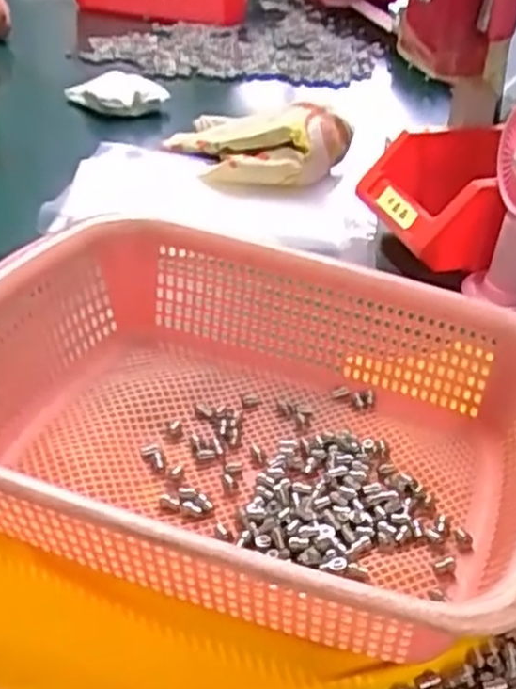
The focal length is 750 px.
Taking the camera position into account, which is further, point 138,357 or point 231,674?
point 138,357

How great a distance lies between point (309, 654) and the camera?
0.308 meters

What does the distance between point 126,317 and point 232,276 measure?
7.1 centimetres

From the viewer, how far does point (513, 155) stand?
0.522 m

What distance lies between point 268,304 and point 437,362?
10.7 centimetres

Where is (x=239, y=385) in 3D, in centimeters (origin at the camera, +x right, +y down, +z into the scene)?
(-1.1, 2.6, 46.0)

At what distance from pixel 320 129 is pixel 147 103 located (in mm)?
277

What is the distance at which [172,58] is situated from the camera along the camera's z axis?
1.069 meters

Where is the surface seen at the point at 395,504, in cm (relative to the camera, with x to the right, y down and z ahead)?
(7.0, 8.2, 37.4)

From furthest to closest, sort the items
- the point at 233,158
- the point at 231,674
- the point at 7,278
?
the point at 233,158 → the point at 7,278 → the point at 231,674

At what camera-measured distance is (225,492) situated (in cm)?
38.6

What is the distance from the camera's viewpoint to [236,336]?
475 millimetres

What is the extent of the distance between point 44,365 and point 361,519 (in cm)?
19.3

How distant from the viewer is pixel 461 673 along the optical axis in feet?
0.998

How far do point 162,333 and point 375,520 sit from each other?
0.630ft

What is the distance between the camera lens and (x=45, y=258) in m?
0.422

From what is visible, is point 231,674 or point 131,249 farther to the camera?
point 131,249

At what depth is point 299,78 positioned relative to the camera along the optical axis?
40.86 inches

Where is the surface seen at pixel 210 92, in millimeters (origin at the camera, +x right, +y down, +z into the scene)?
(-57, -318, 1047)

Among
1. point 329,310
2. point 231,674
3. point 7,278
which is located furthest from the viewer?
point 329,310

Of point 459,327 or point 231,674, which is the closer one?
point 231,674

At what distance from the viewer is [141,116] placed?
892 mm

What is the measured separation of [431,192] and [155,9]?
0.799 m
